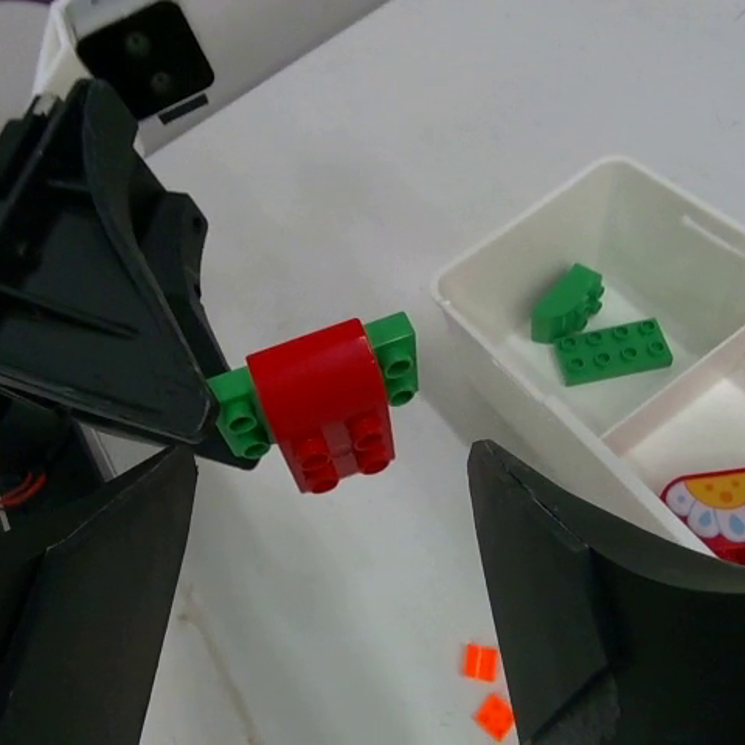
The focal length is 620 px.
A list of the two items meant to run from left to right was accidentally written right to left. Which item heads that mistaken list, the green lego at x=630, y=348 or the small orange plastic brick at x=495, y=714?
Answer:
the green lego
From the viewpoint of someone facing the lens, which side is the green brick at x=391, y=334 on when compared to the green lego at x=630, y=348, right or left?
Answer:
right
Is it correct to say that the green brick at x=391, y=334 sits farther from the camera than the small orange plastic brick at x=495, y=714?
Answer:
no
